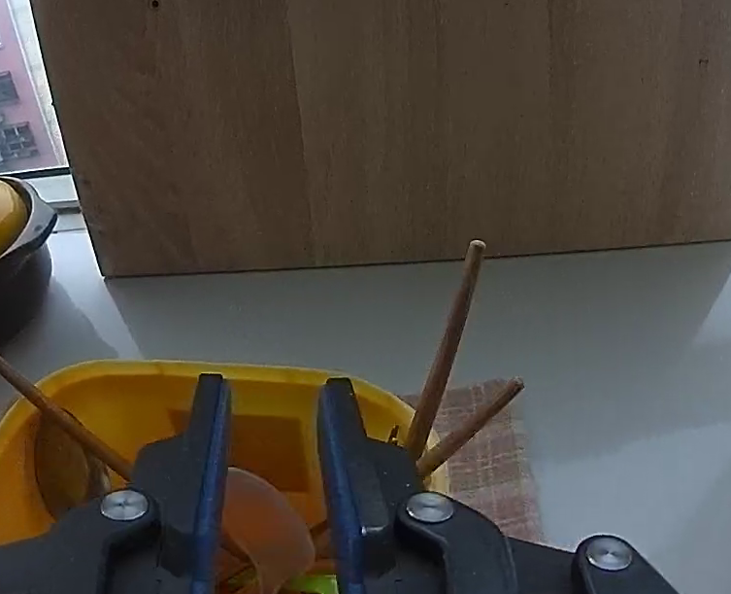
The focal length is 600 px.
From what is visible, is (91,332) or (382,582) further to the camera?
(91,332)

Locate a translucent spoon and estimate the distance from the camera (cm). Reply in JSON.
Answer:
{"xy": [263, 541], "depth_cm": 16.0}

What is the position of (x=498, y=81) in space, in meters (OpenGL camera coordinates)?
(0.091, 0.138, -0.369)

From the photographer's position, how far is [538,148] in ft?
1.307

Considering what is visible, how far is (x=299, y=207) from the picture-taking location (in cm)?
42.0

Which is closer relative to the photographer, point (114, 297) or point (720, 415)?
point (720, 415)

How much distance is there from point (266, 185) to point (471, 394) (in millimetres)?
198

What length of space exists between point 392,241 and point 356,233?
0.090 ft

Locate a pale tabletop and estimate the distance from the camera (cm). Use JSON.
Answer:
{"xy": [601, 329], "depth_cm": 39.1}

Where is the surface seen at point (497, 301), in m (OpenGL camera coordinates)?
(0.094, -0.005, -0.418)

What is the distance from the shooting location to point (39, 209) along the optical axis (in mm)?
386

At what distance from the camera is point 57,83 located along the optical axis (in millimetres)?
352

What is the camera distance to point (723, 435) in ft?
1.044

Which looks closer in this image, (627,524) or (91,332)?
(627,524)

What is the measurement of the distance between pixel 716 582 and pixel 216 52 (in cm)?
43.1

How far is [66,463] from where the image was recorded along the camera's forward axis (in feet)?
0.617

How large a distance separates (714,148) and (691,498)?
0.864ft

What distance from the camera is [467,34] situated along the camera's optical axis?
350 millimetres

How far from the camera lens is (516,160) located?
404 mm
